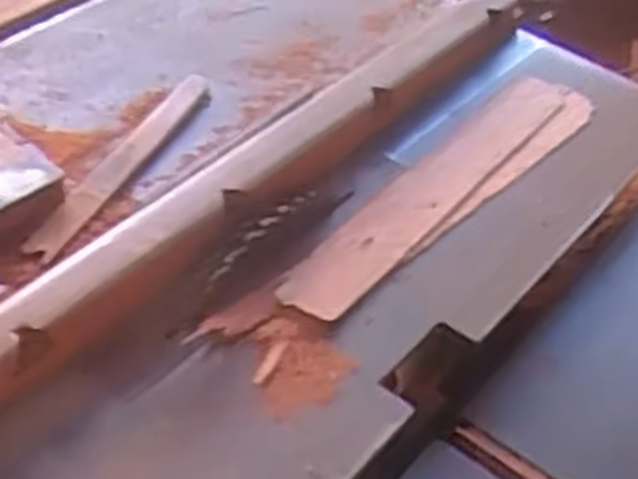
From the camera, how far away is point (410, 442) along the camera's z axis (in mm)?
750

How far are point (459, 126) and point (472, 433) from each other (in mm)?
318

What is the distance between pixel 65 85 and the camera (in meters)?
0.91

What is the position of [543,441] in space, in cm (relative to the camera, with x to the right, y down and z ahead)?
(15.6, 14.1, 76.6)

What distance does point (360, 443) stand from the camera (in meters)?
0.67

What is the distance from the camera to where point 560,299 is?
0.88 metres

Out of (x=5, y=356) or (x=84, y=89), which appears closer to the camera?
(x=5, y=356)

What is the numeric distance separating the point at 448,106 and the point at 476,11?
13.6cm

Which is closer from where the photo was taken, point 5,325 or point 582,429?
point 5,325

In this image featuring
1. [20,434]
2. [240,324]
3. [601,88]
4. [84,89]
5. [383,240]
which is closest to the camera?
[20,434]

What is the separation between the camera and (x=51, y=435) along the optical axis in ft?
2.07

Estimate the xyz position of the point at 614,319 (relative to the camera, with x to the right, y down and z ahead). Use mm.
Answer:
(235, 64, 878)

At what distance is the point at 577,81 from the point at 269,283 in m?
0.46

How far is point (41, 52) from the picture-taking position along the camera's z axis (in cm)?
92.8

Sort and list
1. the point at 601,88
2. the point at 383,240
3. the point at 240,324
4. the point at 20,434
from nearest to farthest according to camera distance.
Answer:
1. the point at 20,434
2. the point at 240,324
3. the point at 383,240
4. the point at 601,88

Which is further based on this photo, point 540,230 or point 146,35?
point 146,35

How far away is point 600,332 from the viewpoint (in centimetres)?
85.9

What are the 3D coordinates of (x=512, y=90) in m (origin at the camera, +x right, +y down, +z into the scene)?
(0.179, -0.138, 1.010)

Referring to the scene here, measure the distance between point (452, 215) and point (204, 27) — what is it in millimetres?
315

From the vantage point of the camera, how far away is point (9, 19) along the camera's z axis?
0.97 metres

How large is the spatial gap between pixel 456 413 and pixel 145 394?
0.764 feet

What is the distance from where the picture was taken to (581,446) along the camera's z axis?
0.77 metres

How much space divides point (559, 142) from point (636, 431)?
29.3cm
